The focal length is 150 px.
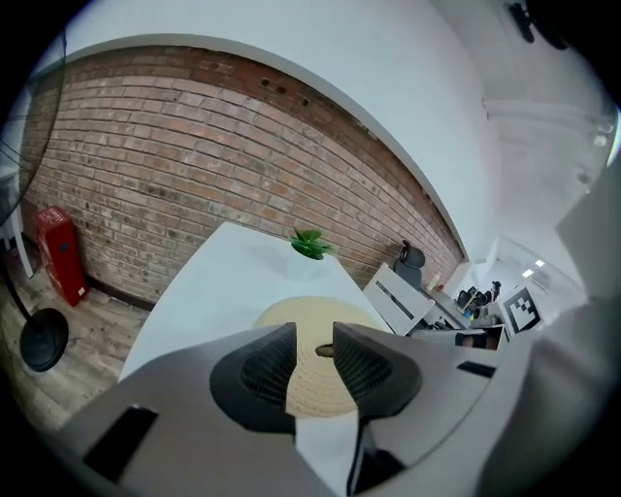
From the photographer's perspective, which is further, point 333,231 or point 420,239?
point 420,239

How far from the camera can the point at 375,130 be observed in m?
0.548

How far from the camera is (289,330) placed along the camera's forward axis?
9.8 centimetres

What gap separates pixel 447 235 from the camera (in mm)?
1301

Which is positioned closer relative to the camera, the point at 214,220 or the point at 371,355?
the point at 371,355

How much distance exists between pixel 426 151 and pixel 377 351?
1021 mm

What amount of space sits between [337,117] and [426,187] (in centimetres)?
72.2

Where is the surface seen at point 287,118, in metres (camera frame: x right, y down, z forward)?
(-0.107, -0.564, 0.496)

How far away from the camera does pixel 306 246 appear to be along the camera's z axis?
407mm

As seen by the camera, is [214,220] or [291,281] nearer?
[291,281]

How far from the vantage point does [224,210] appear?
59.0 centimetres

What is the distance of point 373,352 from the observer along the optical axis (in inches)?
2.61

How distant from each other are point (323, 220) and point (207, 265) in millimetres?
586

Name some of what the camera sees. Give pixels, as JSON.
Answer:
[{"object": "box", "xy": [292, 314]}]

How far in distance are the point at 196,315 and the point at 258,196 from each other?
0.544 metres

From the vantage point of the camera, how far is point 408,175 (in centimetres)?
80.1

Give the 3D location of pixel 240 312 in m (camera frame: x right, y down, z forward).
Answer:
(-0.146, 0.124, 0.265)

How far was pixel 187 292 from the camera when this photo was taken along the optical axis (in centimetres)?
23.5
